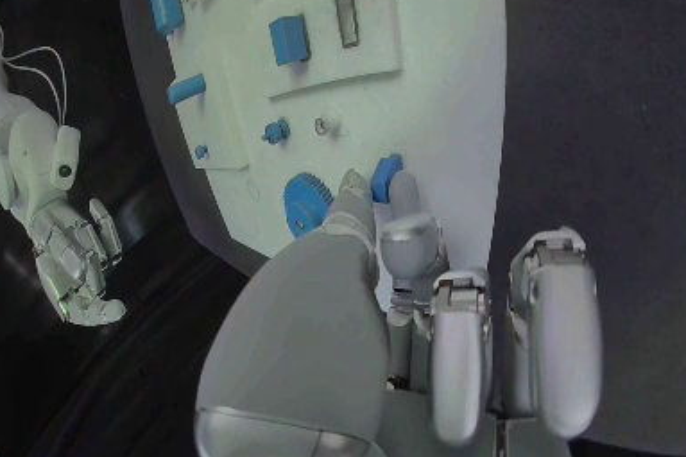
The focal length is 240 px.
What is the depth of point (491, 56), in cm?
9.3
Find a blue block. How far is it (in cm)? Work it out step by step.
Location: (291, 43)
Edges: (285, 16), (294, 62)
Size in pixels = √((294 − 285)² + (62 − 16)²) = 47 px
Actual size ≈ 2.4 cm
Depth = focal length × actual size ÷ size in pixels = 240 × 2.4 ÷ 47 = 12.3 cm
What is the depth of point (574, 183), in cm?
9.7
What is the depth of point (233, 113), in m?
0.208
